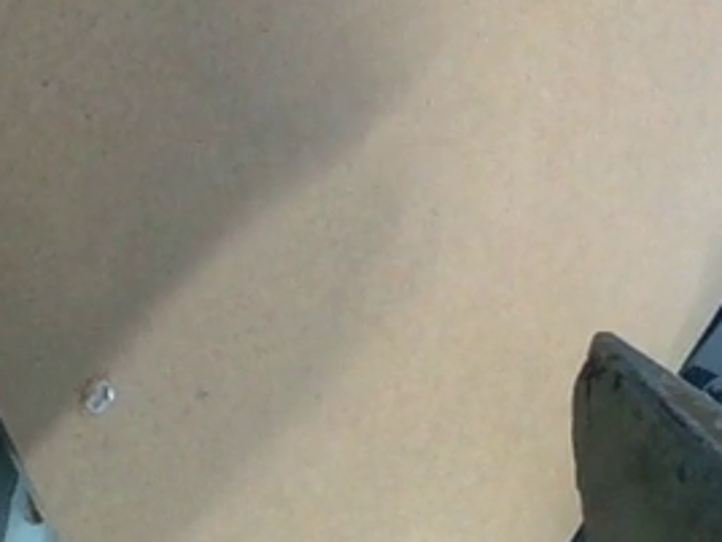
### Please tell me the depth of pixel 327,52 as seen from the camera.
about 18 cm

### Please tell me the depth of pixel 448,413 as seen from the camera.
about 27 cm

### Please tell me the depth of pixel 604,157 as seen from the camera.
about 28 cm

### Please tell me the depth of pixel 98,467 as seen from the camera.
about 17 cm

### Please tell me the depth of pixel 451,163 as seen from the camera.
about 22 cm

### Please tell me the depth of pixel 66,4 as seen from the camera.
about 13 cm

